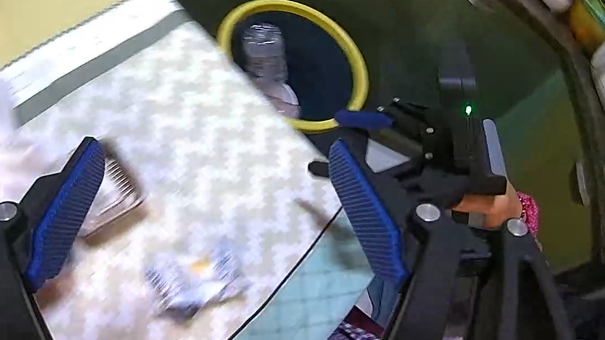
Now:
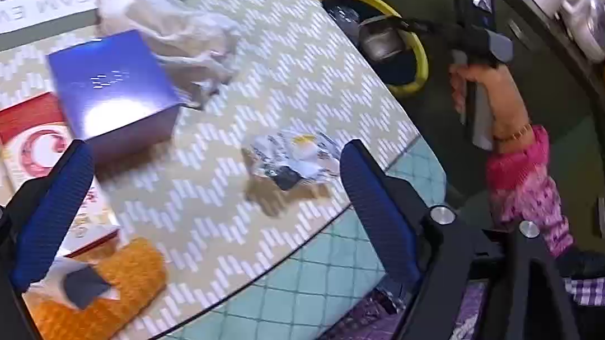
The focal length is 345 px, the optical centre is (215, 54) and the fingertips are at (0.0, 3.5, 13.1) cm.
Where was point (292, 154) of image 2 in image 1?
[188, 282]
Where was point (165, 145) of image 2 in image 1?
[68, 280]
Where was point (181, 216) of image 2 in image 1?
out of view
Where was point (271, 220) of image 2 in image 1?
[185, 332]
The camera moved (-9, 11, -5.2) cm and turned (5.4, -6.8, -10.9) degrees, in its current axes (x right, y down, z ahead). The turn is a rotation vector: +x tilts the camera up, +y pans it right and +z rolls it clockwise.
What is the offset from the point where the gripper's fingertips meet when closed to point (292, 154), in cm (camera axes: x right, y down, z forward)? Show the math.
In image 1: (188, 282)
Lens distortion: too large to triangulate
Depth ≈ 25.0 cm
Right of the camera ≈ 5.8 cm
Down from the camera ≈ 7.6 cm
From the fingertips = (right, down, depth) - fingertips = (5.8, 7.6, 25.0) - (0.0, 3.5, 13.1) = (5.8, 4.1, 11.9) cm
Would the fingertips close on that exact spot? no
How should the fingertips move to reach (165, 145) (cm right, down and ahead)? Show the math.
In image 1: (68, 280)
Lens distortion: too large to triangulate
Depth ≈ 26.9 cm
Right of the camera ≈ -4.1 cm
Down from the camera ≈ 7.3 cm
From the fingertips = (right, down, depth) - fingertips = (-4.1, 7.3, 26.9) - (0.0, 3.5, 13.1) = (-4.1, 3.8, 13.8) cm
Would the fingertips close on that exact spot? no
